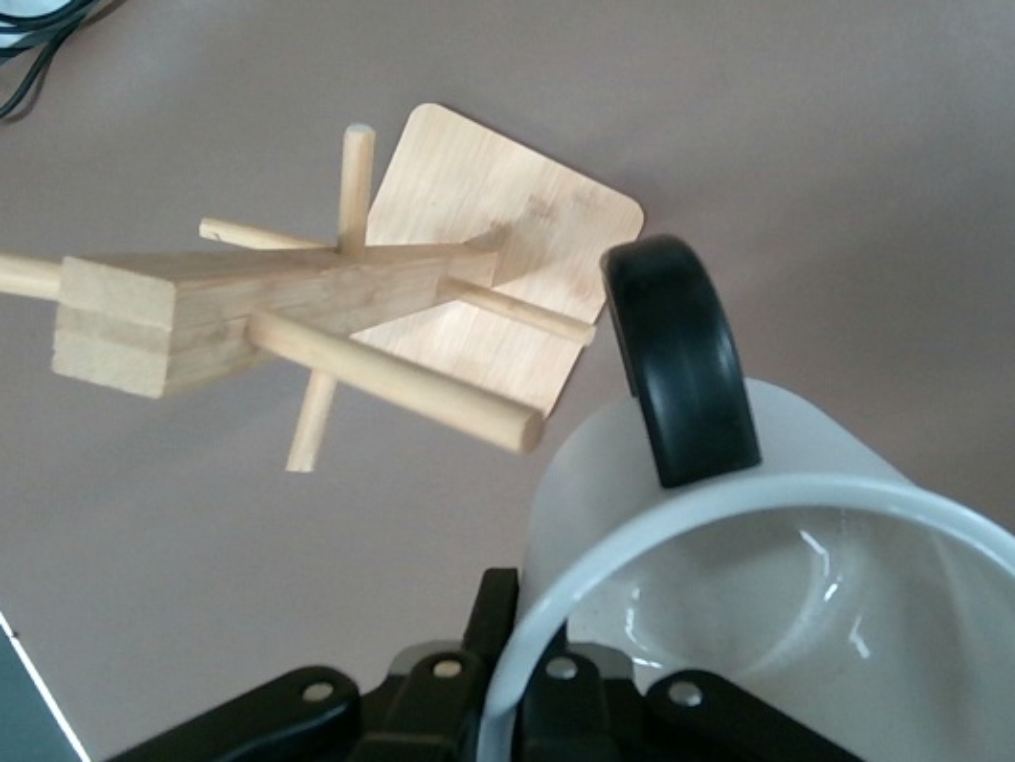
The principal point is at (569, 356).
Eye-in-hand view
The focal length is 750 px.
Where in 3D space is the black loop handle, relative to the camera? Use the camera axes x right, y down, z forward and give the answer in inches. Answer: (0.6, -0.1, 4.4)
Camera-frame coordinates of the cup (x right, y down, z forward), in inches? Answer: (0.7, 0.7, 4.4)
